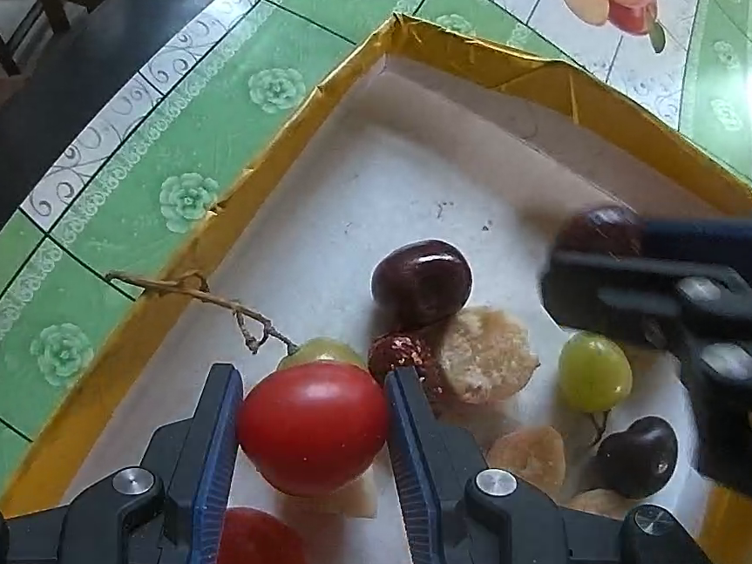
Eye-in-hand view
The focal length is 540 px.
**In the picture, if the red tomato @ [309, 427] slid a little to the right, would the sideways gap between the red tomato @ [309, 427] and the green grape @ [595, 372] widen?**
No.

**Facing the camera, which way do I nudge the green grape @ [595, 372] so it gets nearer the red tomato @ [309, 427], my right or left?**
Right.

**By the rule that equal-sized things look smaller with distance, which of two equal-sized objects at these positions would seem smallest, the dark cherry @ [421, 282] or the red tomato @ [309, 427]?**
The dark cherry.

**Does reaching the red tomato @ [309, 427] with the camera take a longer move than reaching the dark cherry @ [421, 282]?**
No.

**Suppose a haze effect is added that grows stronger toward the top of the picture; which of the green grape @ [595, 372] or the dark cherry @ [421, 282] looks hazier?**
The dark cherry.

